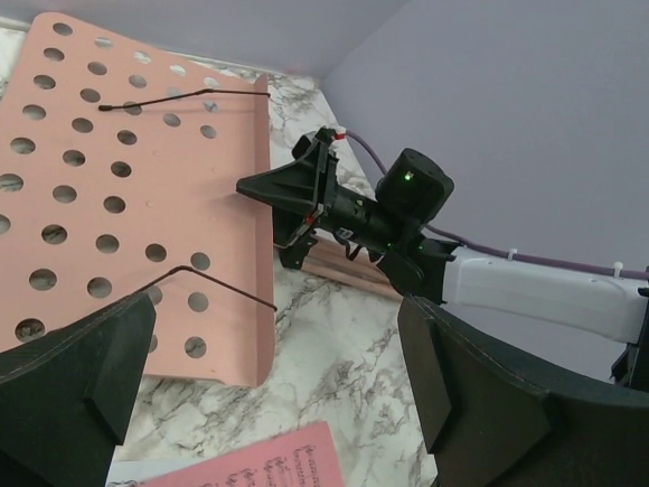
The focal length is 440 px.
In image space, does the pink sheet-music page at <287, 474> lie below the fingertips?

Yep.

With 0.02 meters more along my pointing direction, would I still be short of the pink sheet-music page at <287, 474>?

Yep.

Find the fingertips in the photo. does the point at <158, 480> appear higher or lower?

Lower.

